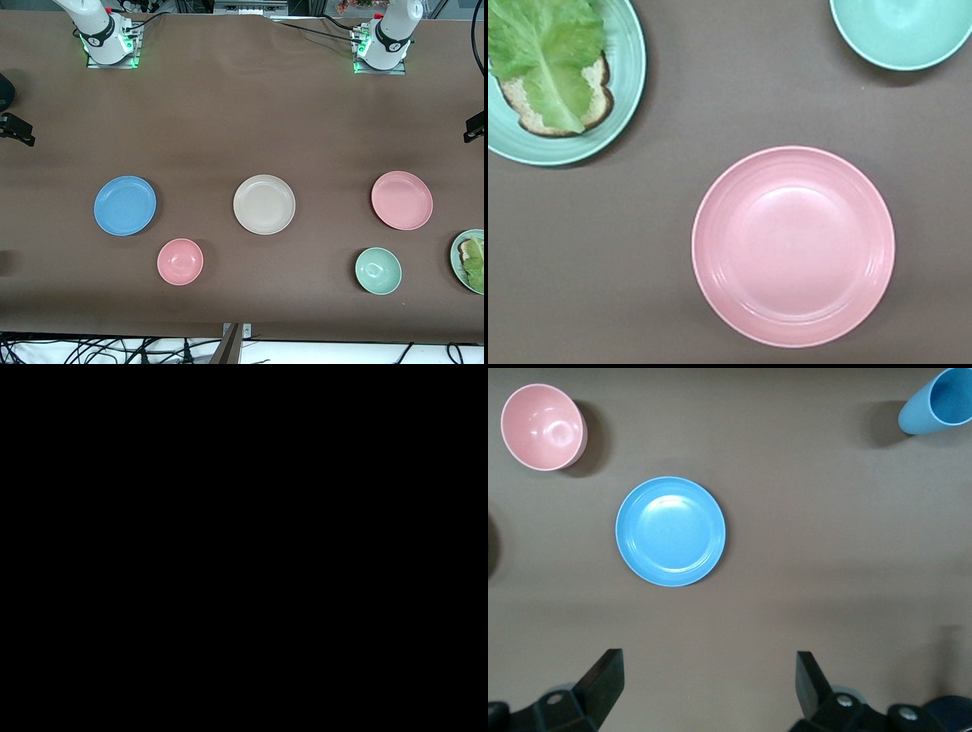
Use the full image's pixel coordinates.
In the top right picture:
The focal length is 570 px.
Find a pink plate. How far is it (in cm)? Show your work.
Location: (792, 248)
Edge pixels: (692, 246), (894, 246)
Size in pixels = 894 - 692 = 202 px
Physical size ~ 19.8 cm
Distance = focal length * physical size / size in pixels = 570 * 19.8 / 202 = 55.9 cm
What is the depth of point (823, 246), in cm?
57.5
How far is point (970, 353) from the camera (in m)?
0.60
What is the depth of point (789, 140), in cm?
56.4
